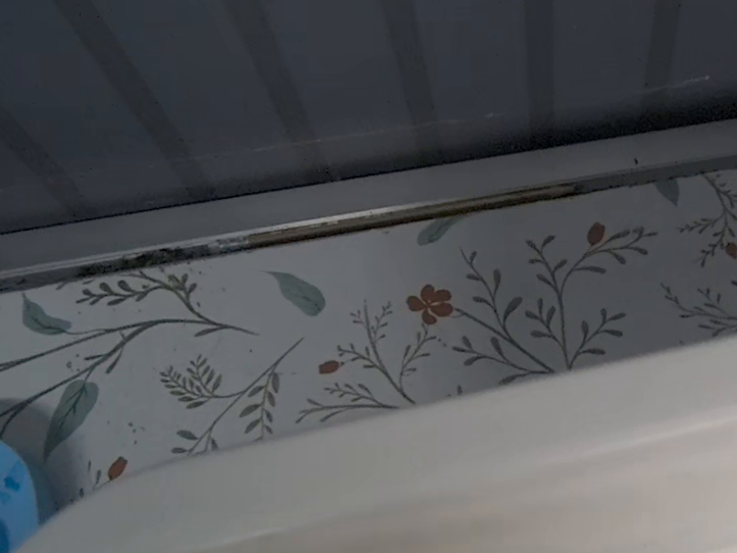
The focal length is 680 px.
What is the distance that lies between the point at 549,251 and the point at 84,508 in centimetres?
23.6

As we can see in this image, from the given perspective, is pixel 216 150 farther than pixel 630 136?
Yes

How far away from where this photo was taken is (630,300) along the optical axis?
280 millimetres

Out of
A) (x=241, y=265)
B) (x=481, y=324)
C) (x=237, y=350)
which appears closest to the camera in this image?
(x=481, y=324)

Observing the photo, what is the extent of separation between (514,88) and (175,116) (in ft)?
0.48

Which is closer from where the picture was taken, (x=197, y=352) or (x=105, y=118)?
(x=197, y=352)

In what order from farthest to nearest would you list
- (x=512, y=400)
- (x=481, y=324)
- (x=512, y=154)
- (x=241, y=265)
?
1. (x=512, y=154)
2. (x=241, y=265)
3. (x=481, y=324)
4. (x=512, y=400)

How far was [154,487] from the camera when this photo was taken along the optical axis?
99mm

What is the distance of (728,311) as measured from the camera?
26.6cm

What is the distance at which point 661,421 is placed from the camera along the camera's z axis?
8.6 centimetres

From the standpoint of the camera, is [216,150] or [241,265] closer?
[241,265]

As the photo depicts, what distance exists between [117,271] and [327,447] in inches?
10.78

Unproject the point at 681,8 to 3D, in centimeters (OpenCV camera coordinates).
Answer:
(13.6, -11.0, 29.6)

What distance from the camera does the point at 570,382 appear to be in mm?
92

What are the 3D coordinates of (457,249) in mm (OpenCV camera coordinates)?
(41, -11, 313)

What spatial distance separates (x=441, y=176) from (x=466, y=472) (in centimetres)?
27.2

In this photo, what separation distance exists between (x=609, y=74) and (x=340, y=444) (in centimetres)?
27.8

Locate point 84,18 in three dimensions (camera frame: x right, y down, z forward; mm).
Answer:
(-96, -84, 312)

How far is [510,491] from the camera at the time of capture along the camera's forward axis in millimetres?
92

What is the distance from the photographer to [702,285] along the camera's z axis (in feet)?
0.90

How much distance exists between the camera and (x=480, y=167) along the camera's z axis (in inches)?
13.76

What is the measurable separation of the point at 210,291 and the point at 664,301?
19.6 centimetres

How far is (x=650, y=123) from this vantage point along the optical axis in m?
0.35
